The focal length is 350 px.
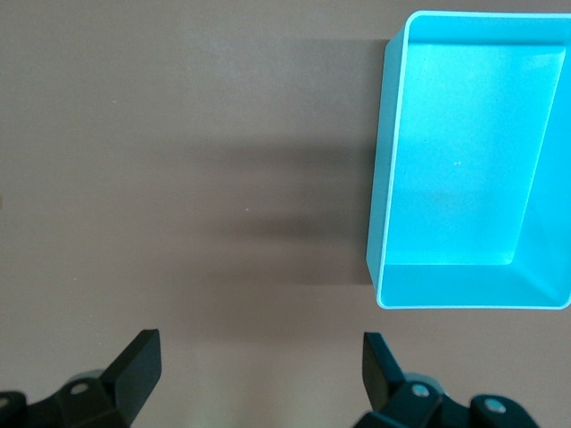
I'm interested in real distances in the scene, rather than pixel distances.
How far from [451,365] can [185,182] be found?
0.52 metres

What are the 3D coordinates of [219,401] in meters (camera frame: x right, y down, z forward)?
(-0.118, 0.319, 0.587)

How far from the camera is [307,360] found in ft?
1.85

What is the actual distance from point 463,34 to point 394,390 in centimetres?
41.9

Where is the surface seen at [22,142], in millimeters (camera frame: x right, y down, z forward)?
(-349, -97, 451)

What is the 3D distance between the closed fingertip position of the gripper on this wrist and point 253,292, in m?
0.37

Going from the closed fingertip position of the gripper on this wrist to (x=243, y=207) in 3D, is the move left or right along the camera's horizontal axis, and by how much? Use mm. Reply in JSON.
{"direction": "left", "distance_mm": 52}

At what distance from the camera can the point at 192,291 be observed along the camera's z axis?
52.2 cm

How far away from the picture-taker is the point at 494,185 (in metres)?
0.48

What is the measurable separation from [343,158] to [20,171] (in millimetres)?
438

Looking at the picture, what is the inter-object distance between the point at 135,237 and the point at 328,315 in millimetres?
312

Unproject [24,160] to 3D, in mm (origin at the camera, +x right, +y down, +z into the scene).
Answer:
(-353, -73, 458)

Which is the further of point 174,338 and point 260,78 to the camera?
point 174,338

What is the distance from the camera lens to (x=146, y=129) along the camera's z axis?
1.473ft

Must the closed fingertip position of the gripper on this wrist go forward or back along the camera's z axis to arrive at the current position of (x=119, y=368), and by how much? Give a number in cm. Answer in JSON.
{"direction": "back", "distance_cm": 4.6}

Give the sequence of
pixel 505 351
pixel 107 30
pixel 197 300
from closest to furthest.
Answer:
pixel 107 30
pixel 197 300
pixel 505 351

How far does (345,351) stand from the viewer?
0.56 metres

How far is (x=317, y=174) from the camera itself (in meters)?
0.47

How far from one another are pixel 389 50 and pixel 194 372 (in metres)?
0.56

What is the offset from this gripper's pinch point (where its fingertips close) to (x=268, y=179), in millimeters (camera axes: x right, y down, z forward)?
(-15, -109, 308)

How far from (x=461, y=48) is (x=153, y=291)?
53.7 centimetres

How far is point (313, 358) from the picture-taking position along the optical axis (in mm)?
563

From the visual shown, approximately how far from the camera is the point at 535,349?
0.57 m

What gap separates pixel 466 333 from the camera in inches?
21.81

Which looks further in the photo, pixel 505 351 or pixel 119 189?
pixel 505 351

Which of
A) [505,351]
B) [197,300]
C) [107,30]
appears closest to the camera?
[107,30]

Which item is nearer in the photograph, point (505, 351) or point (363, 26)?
point (363, 26)
